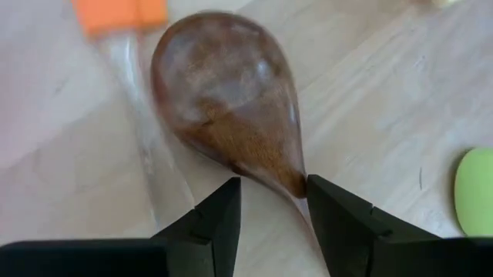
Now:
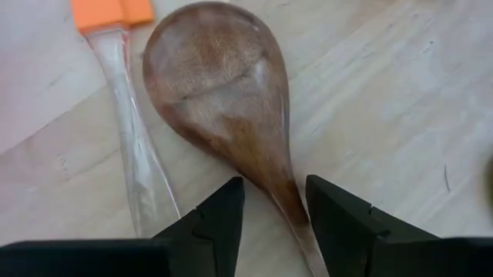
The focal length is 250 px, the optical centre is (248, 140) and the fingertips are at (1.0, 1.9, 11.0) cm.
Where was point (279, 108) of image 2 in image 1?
[294, 123]
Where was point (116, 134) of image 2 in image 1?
[132, 141]
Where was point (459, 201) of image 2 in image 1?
[428, 196]
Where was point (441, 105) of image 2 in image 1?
[424, 115]
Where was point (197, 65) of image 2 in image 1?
[214, 84]
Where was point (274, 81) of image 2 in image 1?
[288, 98]
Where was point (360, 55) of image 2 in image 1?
[362, 68]
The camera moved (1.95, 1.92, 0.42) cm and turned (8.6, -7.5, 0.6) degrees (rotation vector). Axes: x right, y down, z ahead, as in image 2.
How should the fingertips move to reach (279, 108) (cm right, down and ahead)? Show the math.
In image 1: (294, 123)
Lens distortion: small
Corrected for the turn = (294, 123) rotated by (-8.6, 7.5, -0.6) degrees = (329, 160)
Disparity in y = 160 − 108 = 52 px
Pixels from centre = 160 − 140 = 20 px
Depth = (focal length × move down − pixels from centre × move ahead) / disparity = (250 × 1.92 − 20 × 0.42) / 52 = (480 − 8.4) / 52 = 471.6 / 52 = 9.1 cm
Right of the camera = (x − centre x) × depth / focal length = (279 − 248) × 9.1 / 250 = 1.1 cm
Down from the camera = (y − centre y) × depth / focal length = (108 − 140) × 9.1 / 250 = -1.2 cm
Offset = (right, down, depth) − fingertips = (1.1, -1.2, 9.1) − (1.0, 1.9, 11.0) = (0.1, -3.1, -1.9) cm
Between the fingers? no
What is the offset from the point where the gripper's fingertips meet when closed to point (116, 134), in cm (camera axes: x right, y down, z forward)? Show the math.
In image 1: (132, 141)
Lens distortion: small
Corrected for the turn = (132, 141) rotated by (-8.6, 7.5, -0.6) degrees = (169, 179)
Disparity in x = 169 − 116 = 53 px
Pixels from centre = 169 − 248 = -79 px
Depth = (focal length × move right − pixels from centre × move ahead) / disparity = (250 × 1.95 − (-79) × 0.42) / 53 = (487.5 − (-33.18)) / 53 = 520.68 / 53 = 9.8 cm
Right of the camera = (x − centre x) × depth / focal length = (116 − 248) × 9.8 / 250 = -5.2 cm
Down from the camera = (y − centre y) × depth / focal length = (134 − 140) × 9.8 / 250 = -0.2 cm
Offset = (right, down, depth) − fingertips = (-5.2, -0.2, 9.8) − (1.0, 1.9, 11.0) = (-6.2, -2.1, -1.2) cm
Between the fingers? no
